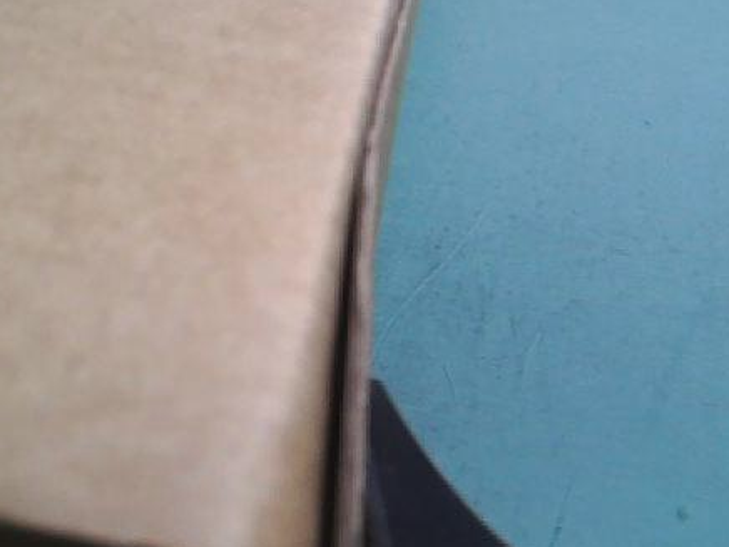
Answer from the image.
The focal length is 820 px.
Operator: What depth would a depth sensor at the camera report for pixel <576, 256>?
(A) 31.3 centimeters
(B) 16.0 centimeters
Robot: A
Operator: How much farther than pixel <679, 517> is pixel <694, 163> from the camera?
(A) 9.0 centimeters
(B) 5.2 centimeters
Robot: A
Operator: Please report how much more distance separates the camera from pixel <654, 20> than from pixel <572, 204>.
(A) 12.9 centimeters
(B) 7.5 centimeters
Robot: B
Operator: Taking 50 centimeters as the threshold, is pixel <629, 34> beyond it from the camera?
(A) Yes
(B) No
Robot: B
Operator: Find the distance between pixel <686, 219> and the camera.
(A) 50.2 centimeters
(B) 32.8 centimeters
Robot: B
